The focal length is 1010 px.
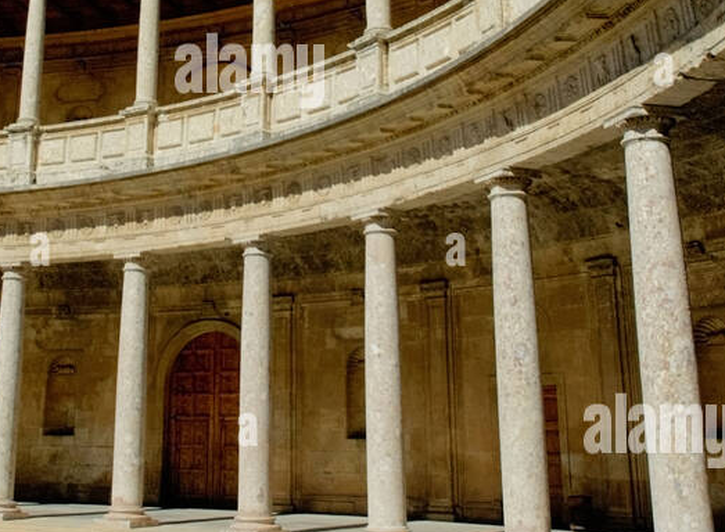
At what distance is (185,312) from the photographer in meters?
21.8

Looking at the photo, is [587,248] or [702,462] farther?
[587,248]

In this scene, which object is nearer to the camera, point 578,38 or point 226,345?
point 578,38

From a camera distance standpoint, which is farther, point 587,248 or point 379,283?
point 587,248

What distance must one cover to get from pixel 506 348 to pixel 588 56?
342cm

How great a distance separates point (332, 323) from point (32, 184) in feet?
21.6

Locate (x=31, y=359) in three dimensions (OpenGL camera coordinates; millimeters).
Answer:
(-7415, -2088, -22423)

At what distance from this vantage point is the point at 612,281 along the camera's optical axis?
17.0 meters

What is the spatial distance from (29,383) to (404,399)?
28.1 ft

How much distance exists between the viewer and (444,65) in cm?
1290

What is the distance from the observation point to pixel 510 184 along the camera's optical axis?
486 inches

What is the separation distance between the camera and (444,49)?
13.6 meters

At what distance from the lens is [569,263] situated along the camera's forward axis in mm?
17772

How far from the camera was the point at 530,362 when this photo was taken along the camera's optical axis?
39.4 feet

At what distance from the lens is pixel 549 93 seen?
38.5 ft

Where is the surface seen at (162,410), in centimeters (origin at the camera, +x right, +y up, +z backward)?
(-428, -305, -2179)

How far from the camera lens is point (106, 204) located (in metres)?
17.9

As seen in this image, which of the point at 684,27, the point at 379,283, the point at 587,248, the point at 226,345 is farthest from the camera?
the point at 226,345

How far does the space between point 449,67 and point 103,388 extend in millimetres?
12980

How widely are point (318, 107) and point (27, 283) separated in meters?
7.41

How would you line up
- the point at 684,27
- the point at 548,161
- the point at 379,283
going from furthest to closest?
the point at 379,283 → the point at 548,161 → the point at 684,27

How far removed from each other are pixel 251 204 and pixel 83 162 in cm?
405

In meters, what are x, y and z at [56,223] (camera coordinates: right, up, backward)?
(-5.69, 0.77, -18.38)
